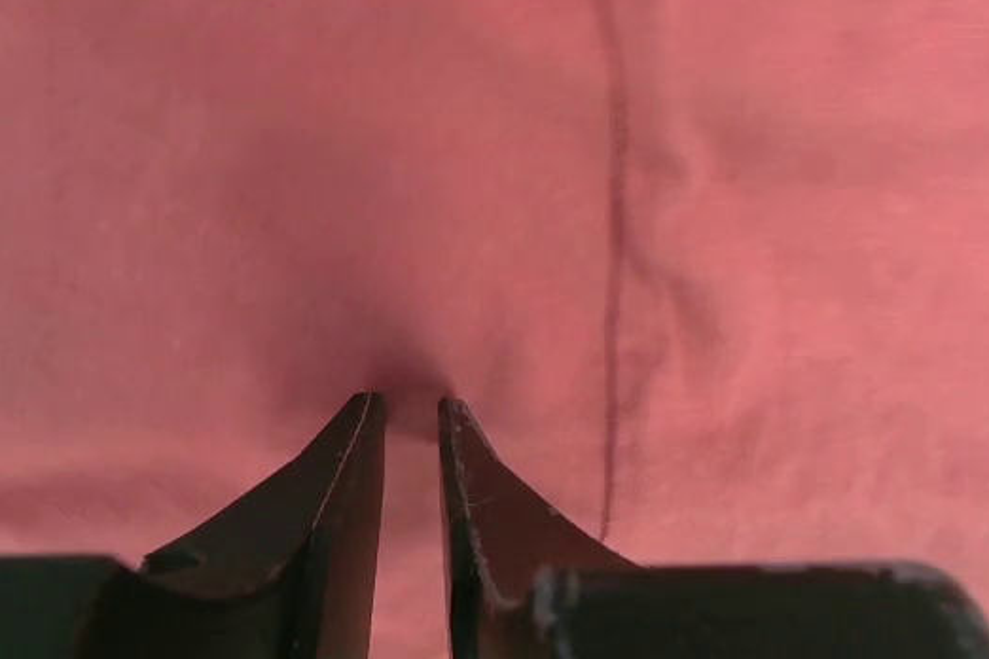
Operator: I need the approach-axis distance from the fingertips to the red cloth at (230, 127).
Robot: 22 millimeters
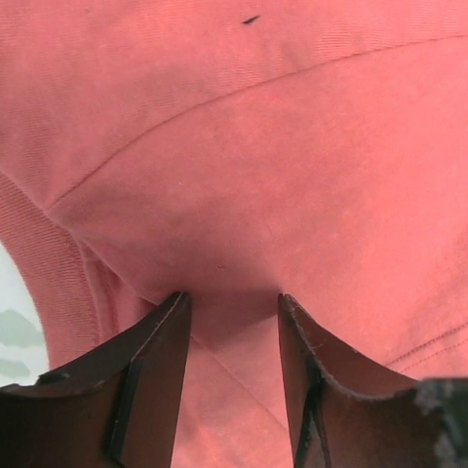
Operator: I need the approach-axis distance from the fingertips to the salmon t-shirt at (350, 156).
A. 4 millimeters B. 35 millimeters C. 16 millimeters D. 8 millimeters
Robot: B.
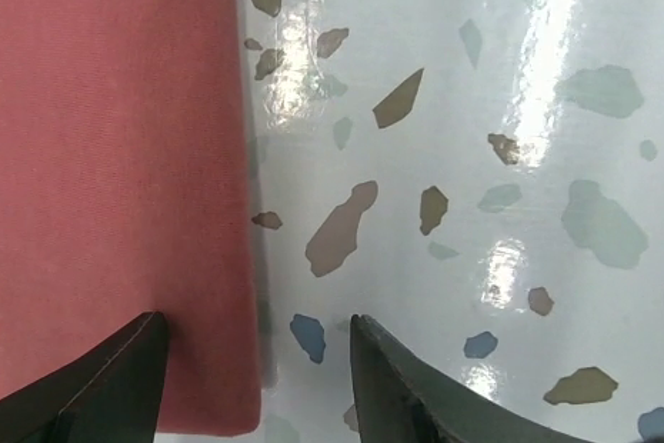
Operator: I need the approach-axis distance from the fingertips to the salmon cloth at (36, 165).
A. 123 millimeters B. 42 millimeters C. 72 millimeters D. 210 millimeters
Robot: B.
